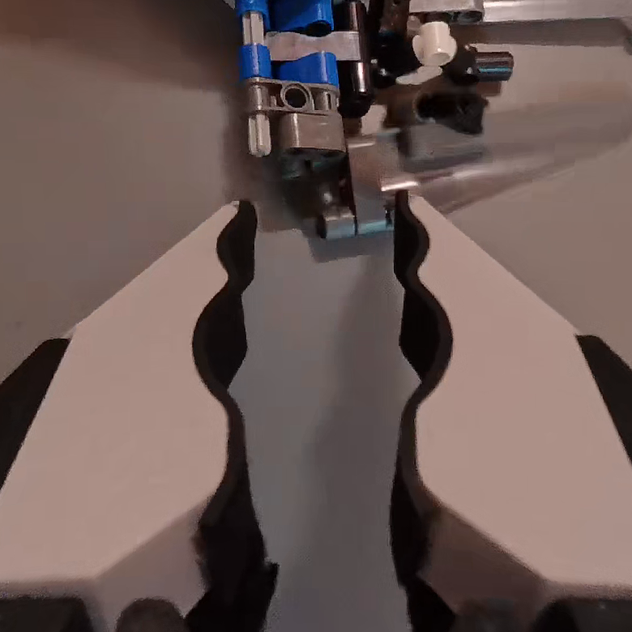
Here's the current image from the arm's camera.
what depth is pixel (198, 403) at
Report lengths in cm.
About 8.3 centimeters.
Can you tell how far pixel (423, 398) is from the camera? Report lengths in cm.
About 8.5 centimeters.
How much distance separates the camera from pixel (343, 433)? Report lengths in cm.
About 16.0 centimeters.
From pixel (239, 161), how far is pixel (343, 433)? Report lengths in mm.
About 72 millimeters.
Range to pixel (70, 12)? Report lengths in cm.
About 16.2 centimeters.
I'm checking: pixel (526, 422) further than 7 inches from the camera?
No.
